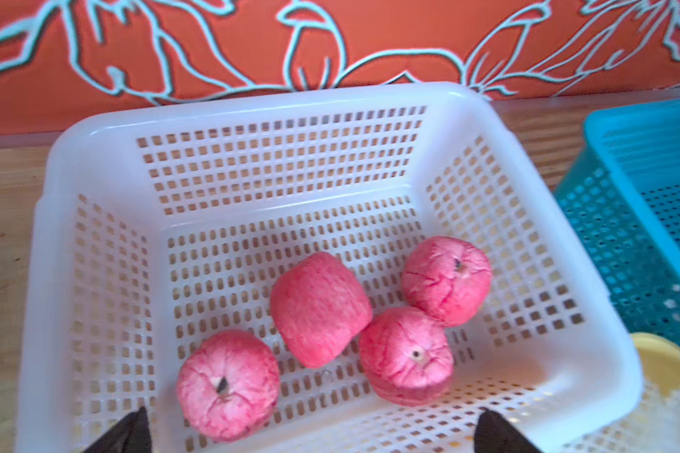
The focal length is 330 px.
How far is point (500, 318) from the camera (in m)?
0.287
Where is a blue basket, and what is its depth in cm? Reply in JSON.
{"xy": [665, 194], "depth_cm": 42.4}
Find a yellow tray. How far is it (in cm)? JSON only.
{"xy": [671, 370], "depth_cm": 26.8}
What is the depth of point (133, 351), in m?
0.235
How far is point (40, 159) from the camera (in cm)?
32.9
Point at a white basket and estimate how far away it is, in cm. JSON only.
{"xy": [189, 200], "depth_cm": 30.2}
